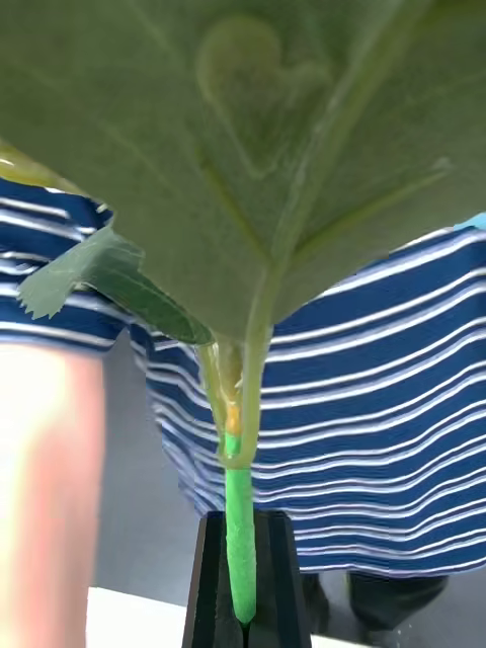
The depth of the spot at x=143, y=608 is 48.2 centimetres.
In this image, the depth of the spot at x=159, y=612 is roughly 47.5 centimetres.
From the lens, the spot at x=120, y=574 is about 51.7 centimetres away.
The distance separating the spot at x=177, y=563 and the spot at x=159, y=612 is roughly 5.5 centimetres.
The depth of the spot at x=185, y=565 is 50.8 centimetres.
The spot at x=124, y=627 is at a depth of 46.9 centimetres.
